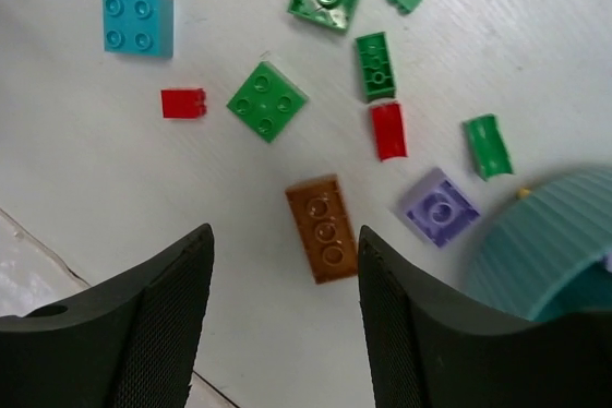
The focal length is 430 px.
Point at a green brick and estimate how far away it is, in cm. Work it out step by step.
Location: (266, 103)
Edge pixels: (246, 124), (286, 78)
Span in the image = sqrt((286 - 246)**2 + (124 - 78)**2) = 61 px
Physical span ~ 3.3 cm
Depth = focal length * physical span / span in the image = 430 * 3.3 / 61 = 23.3 cm
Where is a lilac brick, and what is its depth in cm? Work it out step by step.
Location: (436, 210)
Edge pixels: (415, 187), (458, 233)
Span in the image = sqrt((458 - 415)**2 + (233 - 187)**2) = 63 px
Physical span ~ 3.5 cm
Depth = focal length * physical span / span in the image = 430 * 3.5 / 63 = 23.9 cm
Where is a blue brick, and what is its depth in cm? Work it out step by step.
Location: (139, 19)
Edge pixels: (104, 21), (172, 26)
Span in the image = sqrt((172 - 104)**2 + (26 - 21)**2) = 68 px
Physical span ~ 3.5 cm
Depth = focal length * physical span / span in the image = 430 * 3.5 / 68 = 22.1 cm
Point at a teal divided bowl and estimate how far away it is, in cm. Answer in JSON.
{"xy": [536, 268], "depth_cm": 17.8}
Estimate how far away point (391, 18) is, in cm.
22.8
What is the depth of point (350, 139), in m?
0.250
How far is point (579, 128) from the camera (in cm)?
23.5
